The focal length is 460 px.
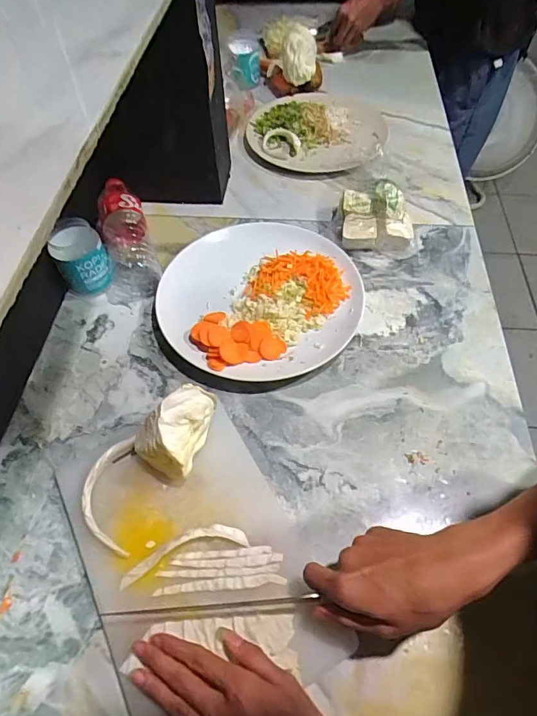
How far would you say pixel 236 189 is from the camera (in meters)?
0.739

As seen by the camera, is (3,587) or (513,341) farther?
(513,341)

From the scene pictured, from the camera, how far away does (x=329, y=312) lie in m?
0.590

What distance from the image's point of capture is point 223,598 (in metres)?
0.417

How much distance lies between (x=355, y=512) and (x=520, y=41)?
1.048 meters

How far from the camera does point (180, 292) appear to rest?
64.0 cm

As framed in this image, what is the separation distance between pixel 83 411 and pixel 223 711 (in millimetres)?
332

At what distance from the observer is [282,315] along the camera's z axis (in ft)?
1.892

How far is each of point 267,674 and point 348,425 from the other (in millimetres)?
252

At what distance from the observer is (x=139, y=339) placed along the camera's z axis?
0.591m

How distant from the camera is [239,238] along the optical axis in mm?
660

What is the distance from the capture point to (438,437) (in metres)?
0.510

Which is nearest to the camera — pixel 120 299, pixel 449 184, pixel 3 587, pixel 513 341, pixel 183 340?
pixel 3 587

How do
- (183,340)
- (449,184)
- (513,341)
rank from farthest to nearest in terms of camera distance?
1. (513,341)
2. (449,184)
3. (183,340)

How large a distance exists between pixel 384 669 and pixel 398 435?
220 mm

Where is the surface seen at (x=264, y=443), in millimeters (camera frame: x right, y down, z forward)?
(-5, 96, 511)

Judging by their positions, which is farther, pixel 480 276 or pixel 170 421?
pixel 480 276

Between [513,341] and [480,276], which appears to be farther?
[513,341]

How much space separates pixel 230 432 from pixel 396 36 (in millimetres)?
961

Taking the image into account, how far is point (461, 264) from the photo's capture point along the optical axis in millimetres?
651

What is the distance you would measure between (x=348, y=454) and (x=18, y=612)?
0.354m

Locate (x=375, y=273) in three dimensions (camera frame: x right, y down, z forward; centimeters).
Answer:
(15.1, -12.1, 64.6)

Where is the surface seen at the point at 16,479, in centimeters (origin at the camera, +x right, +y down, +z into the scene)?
(-27.0, 13.1, 49.0)
